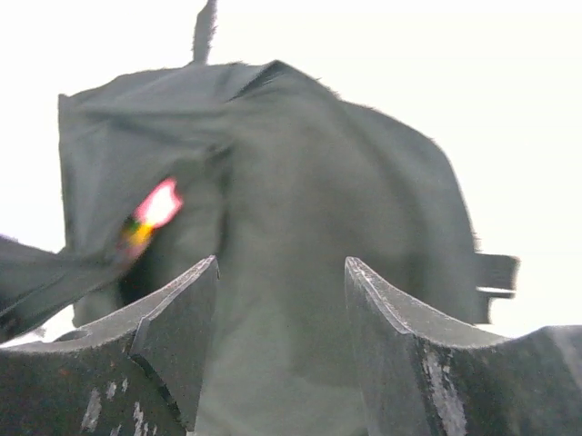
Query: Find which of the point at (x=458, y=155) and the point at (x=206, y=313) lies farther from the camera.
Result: The point at (x=458, y=155).
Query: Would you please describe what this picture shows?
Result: A dark fabric item that looks like a bag lies on a white surface, with a small blurry pink and yellow object at its left side and two dark gripper fingers in the foreground.
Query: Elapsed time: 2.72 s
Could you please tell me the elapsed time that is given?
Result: The elapsed time is 2.72 s.
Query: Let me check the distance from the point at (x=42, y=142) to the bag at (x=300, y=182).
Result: 20.4 in.
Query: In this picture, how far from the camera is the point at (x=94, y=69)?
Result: 19.0 in.
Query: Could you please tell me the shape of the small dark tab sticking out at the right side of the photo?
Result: It is roughly rectangular.
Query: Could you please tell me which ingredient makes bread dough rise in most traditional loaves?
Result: Yeast makes the dough rise in most traditional loaves.
